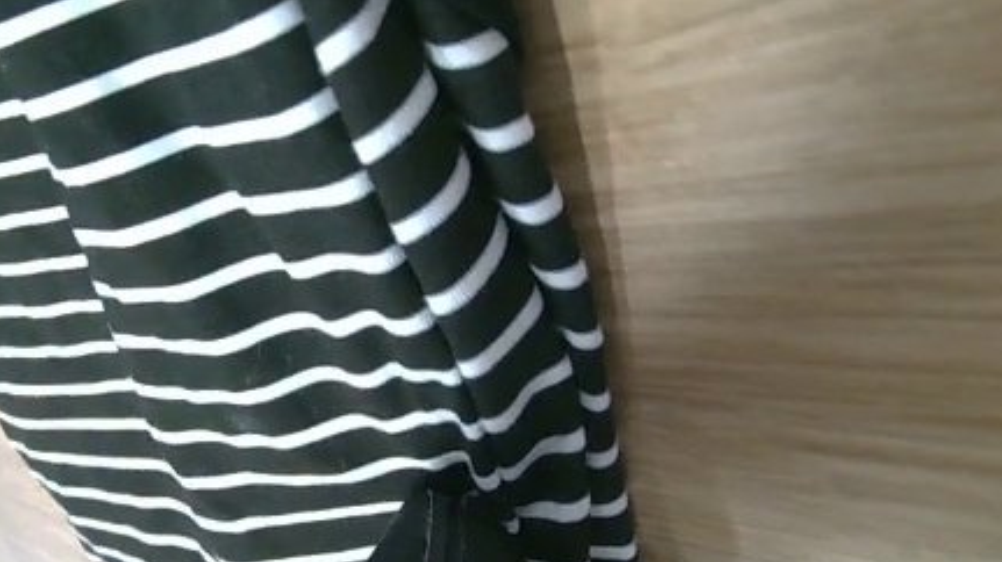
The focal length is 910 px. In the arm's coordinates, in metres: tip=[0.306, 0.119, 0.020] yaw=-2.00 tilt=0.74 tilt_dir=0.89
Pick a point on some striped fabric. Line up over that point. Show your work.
Striped fabric: at (219, 184)
Spot straight below the gripper: (487, 479)
Offset right in the image ≈ -0.041 m
Offset up in the image ≈ 0.046 m
Image right, in the arm's axes = (cos(yaw), sin(yaw)) = (cos(-2.00), sin(-2.00)) = (-0.416, -0.909)
Image up, in the arm's axes = (-sin(yaw), cos(yaw)) = (0.909, -0.416)
Move = offset right · image right + offset up · image up = -0.041 · (-0.416, -0.909) + 0.046 · (0.909, -0.416) = (0.059, 0.018) m
Target = tip + move = (0.306, 0.119) + (0.059, 0.018) = (0.365, 0.137) m
Length of the move = √(0.059² + 0.018²) = 0.062 m
Lined up before the move (within 0.02 m)? 0.062 ≥ 0.02, so no
